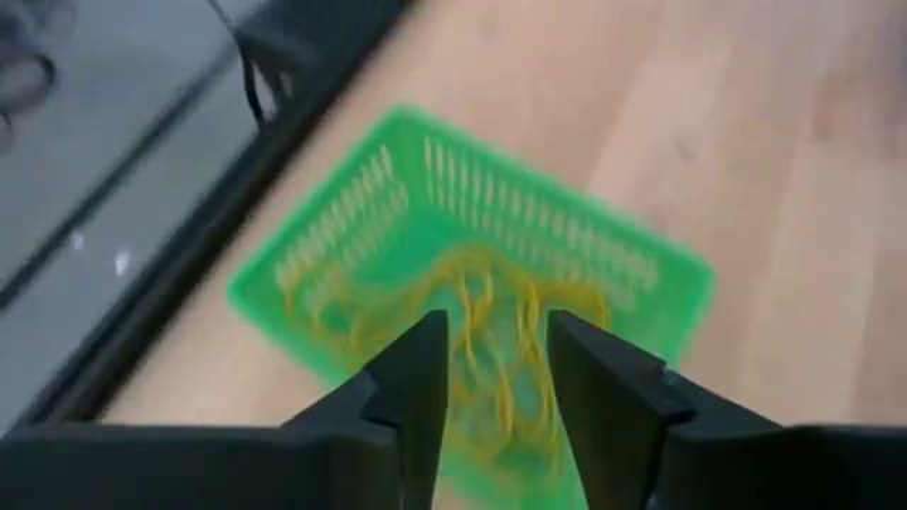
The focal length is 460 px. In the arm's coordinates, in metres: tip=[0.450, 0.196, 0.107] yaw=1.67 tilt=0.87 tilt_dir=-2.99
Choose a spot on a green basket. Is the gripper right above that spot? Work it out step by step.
Green basket: pixel (468, 299)
Spot straight below the gripper: (496, 419)
Offset right in the picture ~ -0.012 m
Offset up in the picture ~ 0.055 m
Picture right, in the arm's axes = (cos(yaw), sin(yaw)) = (cos(1.67), sin(1.67)) = (-0.099, 0.995)
Picture up, in the arm's axes = (-sin(yaw), cos(yaw)) = (-0.995, -0.099)
Move = offset right * picture right + offset up * picture up = -0.012 * (-0.099, 0.995) + 0.055 * (-0.995, -0.099) = (-0.054, -0.017) m
Target = tip + move = (0.450, 0.196) + (-0.054, -0.017) = (0.396, 0.179) m
Distance to move = sqrt((-0.054)**2 + (-0.017)**2) = 0.057 m
Lined up (within 0.02 m)? 0.057 >= 0.02, so no
